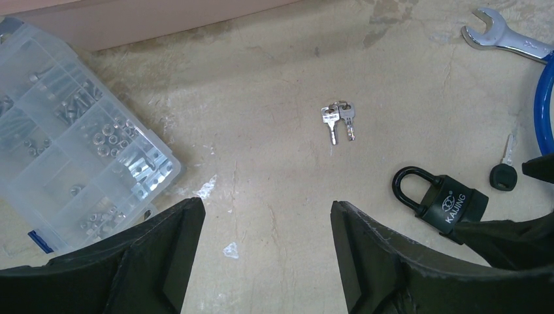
| the wrench horizontal side vs hand | right |
| closest to claw, the black padlock or the key at (329, 111) | the key |
| the wrench approach depth from fingertips | 220 millimeters |
